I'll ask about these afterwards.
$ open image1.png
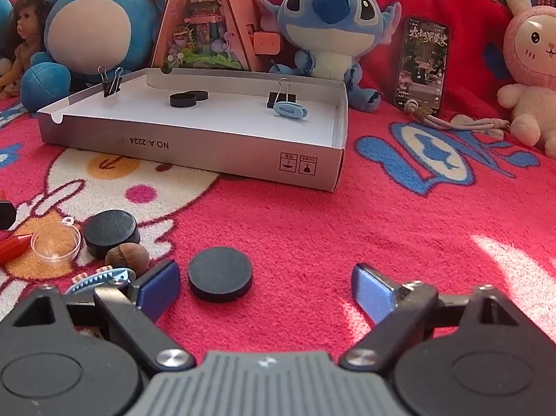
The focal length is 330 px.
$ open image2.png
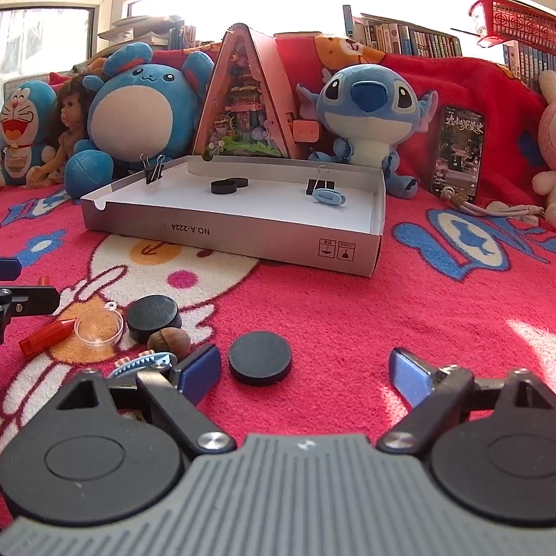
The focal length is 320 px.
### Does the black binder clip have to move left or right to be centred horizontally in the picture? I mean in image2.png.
Right.

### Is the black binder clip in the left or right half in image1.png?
Left.

